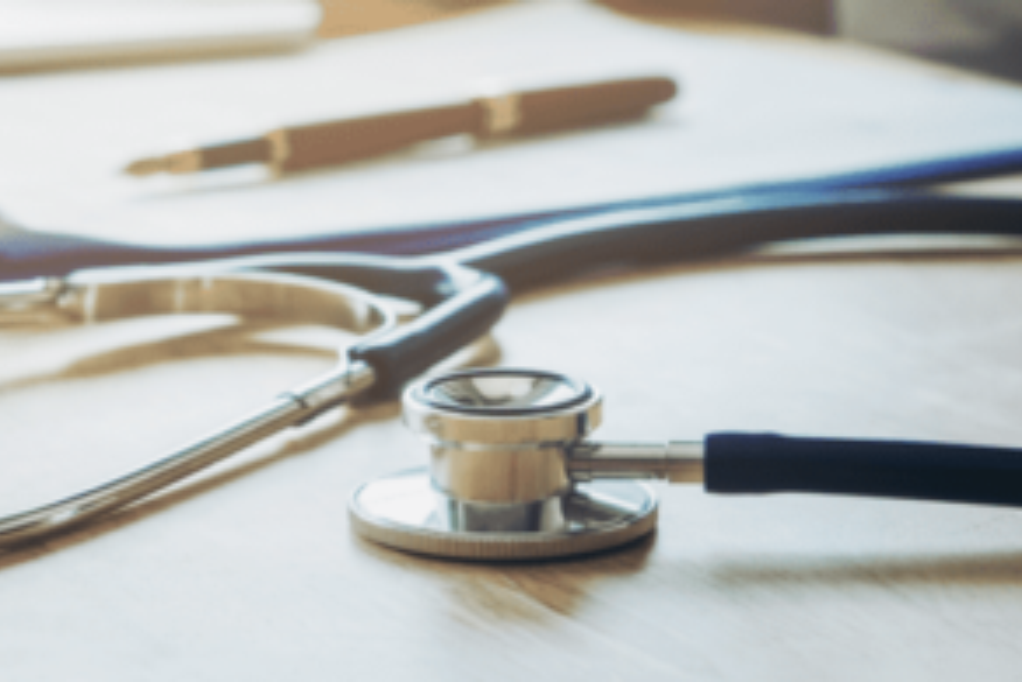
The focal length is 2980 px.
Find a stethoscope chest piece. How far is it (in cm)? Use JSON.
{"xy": [502, 473], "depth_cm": 41.0}
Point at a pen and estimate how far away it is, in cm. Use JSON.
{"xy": [425, 127], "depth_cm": 68.1}
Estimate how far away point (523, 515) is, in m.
0.409
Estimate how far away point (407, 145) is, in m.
0.681
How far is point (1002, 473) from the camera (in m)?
0.397
